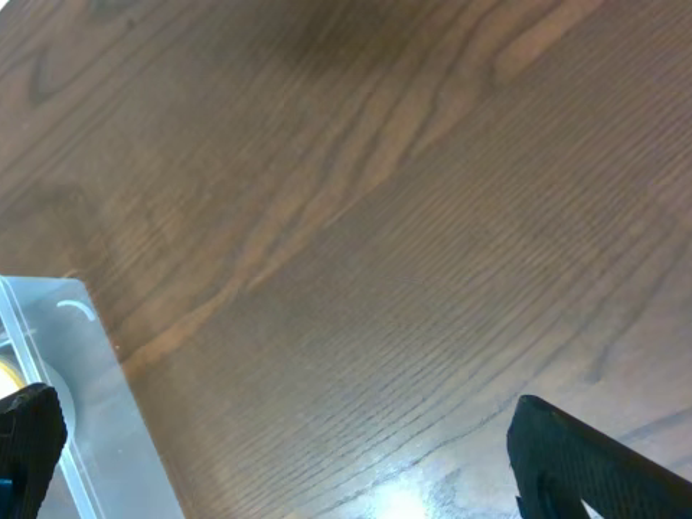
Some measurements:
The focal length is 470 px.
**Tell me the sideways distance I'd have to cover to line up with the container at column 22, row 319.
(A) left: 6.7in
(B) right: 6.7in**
A

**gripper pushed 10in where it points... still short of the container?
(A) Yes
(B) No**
B

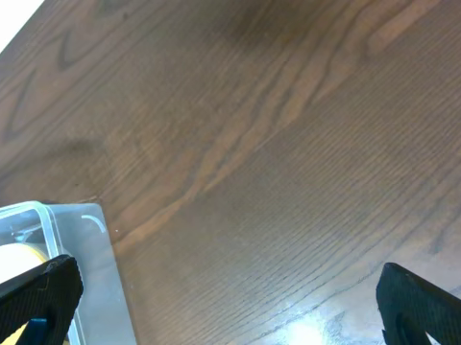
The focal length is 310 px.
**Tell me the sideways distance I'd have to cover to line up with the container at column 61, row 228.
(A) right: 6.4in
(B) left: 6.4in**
B

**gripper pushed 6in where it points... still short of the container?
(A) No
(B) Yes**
B

